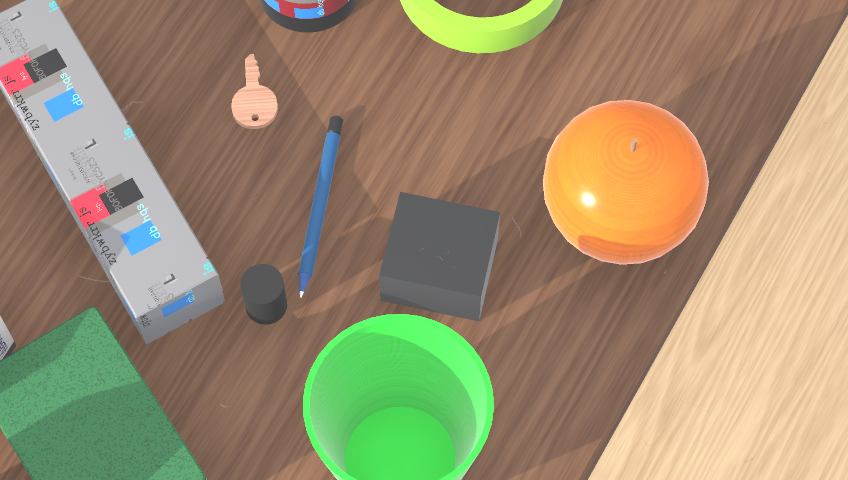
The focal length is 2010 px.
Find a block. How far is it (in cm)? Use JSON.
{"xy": [439, 256], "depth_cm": 99.9}
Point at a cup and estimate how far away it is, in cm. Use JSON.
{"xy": [398, 401], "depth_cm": 99.6}
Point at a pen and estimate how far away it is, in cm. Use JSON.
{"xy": [319, 202], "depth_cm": 104.1}
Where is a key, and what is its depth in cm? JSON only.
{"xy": [254, 100], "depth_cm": 106.8}
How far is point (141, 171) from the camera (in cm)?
101.2
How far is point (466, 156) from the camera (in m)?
1.059
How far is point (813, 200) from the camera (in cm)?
204.5
